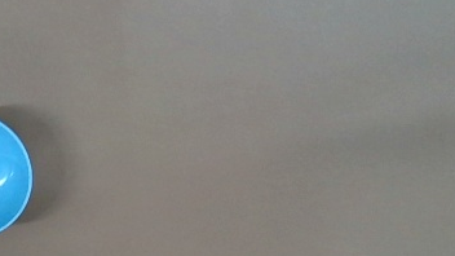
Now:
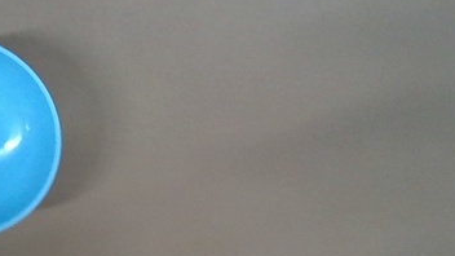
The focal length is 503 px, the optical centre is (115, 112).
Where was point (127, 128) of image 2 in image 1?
[80, 176]
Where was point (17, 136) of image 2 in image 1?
[4, 174]
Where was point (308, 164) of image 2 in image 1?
[202, 213]
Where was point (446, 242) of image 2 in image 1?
out of view
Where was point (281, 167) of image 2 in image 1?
[183, 213]
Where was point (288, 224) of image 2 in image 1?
[185, 252]
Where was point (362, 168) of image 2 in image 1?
[240, 219]
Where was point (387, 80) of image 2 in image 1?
[261, 162]
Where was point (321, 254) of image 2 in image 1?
out of view
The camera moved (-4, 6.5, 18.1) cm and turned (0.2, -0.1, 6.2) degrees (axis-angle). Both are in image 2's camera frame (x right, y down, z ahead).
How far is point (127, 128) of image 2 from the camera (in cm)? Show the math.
In image 1: (80, 176)
Lens distortion: small
Corrected for the turn = (80, 176) rotated by (-0.2, 0.1, -6.2) degrees = (88, 181)
Shift in y = 181 - 128 = 53 px
Pixels from centre = 181 - 112 = 69 px
Depth = (focal length * move down - pixels from centre * move ahead) / shift = (503 * 6.5 - 69 * 18.1) / 53 = (3269.5 - 1248.9) / 53 = 2020.6 / 53 = 38.1 cm
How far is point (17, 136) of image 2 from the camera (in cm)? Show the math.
In image 1: (4, 174)
Lens distortion: small
Corrected for the turn = (4, 174) rotated by (-0.2, 0.1, -6.2) degrees = (12, 187)
Shift in y = 187 - 136 = 51 px
Pixels from centre = 187 - 112 = 75 px
Depth = (focal length * move down - pixels from centre * move ahead) / shift = (503 * 6.5 - 75 * 18.1) / 51 = (3269.5 - 1357.5) / 51 = 1912 / 51 = 37.5 cm
